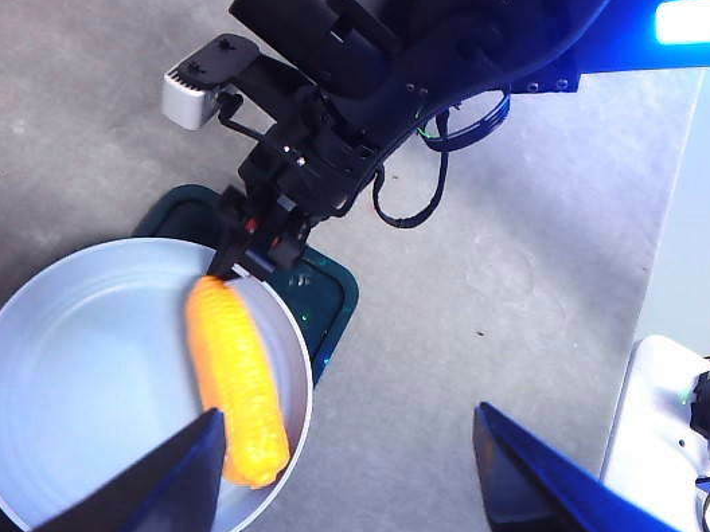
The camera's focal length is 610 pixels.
Is the corn near x=237, y=378 rightward of where the gripper currently is? Reply YES or NO.
NO
How much reach is still needed along the approach axis to get level with the corn near x=237, y=378 in mm? Tell me briefly.
Looks like 230 millimeters.
